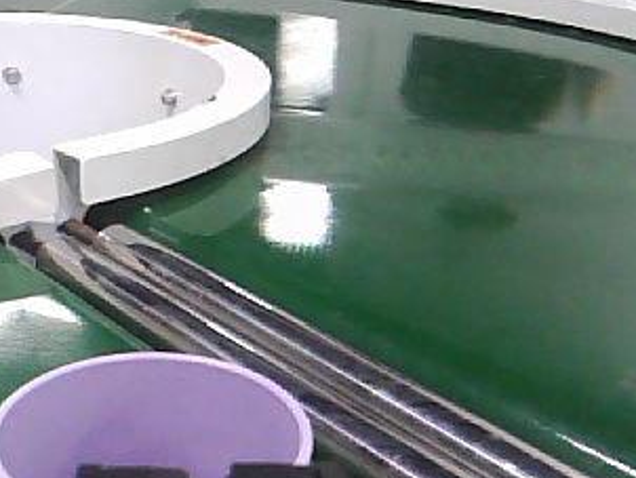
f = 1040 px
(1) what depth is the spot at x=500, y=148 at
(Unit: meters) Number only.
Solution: 0.829
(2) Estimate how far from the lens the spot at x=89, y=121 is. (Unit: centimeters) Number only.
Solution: 107.2
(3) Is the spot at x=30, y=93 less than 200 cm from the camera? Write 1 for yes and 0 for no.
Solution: 1
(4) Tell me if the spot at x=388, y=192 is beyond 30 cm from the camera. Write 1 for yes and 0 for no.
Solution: 1
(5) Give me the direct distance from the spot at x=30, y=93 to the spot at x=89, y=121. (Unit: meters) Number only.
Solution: 0.072
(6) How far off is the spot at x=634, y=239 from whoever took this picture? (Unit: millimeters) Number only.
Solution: 660
